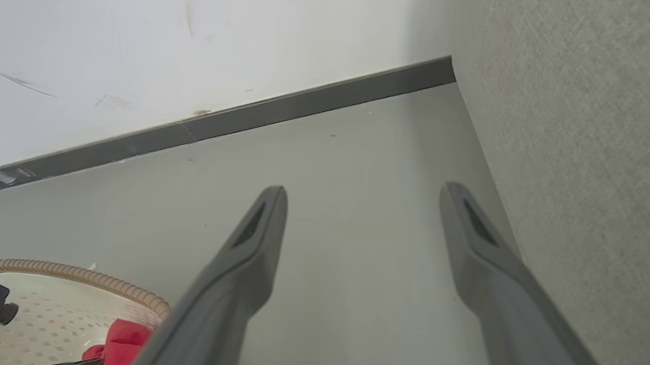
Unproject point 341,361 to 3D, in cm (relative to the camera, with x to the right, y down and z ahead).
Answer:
(1.6, 16.7, 36.1)

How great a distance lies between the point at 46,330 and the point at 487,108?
0.481 metres

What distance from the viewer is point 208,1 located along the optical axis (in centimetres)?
41.6

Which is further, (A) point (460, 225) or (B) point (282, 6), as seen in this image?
(B) point (282, 6)

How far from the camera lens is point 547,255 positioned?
196mm

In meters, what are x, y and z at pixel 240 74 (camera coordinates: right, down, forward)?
(-0.108, -0.139, 0.500)

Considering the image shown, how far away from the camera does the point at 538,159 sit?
0.609 ft

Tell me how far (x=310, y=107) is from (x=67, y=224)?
39.2 centimetres

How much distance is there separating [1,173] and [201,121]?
371mm

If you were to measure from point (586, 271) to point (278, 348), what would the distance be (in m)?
0.305

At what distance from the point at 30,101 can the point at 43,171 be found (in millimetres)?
160

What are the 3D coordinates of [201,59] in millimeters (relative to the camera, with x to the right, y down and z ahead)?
(-151, -150, 479)

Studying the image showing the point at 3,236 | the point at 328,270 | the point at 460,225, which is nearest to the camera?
the point at 460,225

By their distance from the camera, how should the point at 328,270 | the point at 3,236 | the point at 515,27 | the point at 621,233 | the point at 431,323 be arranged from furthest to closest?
1. the point at 3,236
2. the point at 328,270
3. the point at 431,323
4. the point at 515,27
5. the point at 621,233

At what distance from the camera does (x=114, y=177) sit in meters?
0.601

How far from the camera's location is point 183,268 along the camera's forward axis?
1.542 ft

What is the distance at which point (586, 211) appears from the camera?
0.148m

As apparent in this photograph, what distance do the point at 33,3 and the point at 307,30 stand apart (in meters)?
0.291

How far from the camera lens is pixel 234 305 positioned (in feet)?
0.245

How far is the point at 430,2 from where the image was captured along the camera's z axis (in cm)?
42.2

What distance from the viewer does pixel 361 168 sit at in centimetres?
48.0

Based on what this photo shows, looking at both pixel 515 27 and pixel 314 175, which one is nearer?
pixel 515 27
